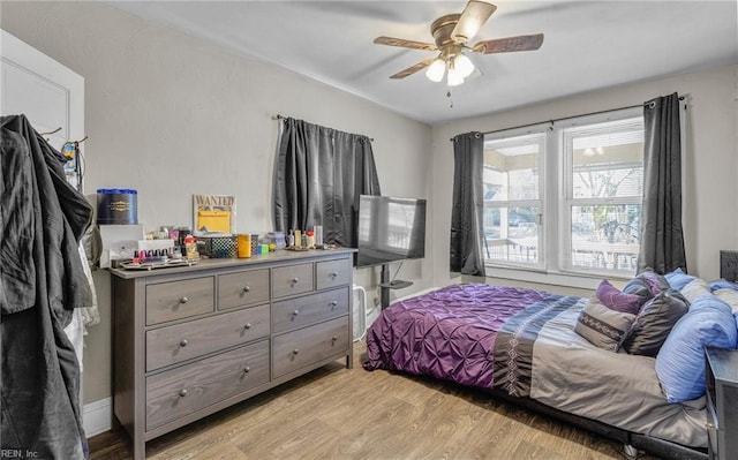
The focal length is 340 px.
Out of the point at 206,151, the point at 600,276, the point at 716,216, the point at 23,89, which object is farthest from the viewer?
the point at 600,276

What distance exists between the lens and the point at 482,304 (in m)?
2.87

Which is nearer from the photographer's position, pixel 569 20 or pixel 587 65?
pixel 569 20

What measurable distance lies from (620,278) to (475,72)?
246 centimetres

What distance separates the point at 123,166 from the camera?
206 centimetres

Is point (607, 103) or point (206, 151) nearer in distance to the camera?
point (206, 151)

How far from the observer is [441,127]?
15.0 feet

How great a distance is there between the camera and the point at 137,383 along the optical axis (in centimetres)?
168

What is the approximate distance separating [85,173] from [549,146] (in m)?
4.06

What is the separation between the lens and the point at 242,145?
265 centimetres

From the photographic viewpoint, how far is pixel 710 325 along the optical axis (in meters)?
1.53

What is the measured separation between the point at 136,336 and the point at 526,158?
400 cm

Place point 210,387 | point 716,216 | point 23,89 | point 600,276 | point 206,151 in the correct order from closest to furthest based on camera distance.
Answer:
point 23,89 → point 210,387 → point 206,151 → point 716,216 → point 600,276

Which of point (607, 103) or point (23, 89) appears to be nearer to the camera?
point (23, 89)

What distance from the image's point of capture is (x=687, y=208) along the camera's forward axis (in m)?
3.00

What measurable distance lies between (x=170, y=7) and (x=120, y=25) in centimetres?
32

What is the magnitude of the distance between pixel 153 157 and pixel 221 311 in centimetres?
109

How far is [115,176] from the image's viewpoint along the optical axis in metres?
2.03

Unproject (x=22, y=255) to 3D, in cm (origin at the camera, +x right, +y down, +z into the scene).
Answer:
(-116, 8, 114)

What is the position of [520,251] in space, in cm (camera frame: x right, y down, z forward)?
(179, 26, 403)

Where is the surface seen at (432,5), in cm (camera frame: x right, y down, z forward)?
(38, -132, 201)

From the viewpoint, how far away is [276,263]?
2.24 m

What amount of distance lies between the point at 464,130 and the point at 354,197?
1.84 meters
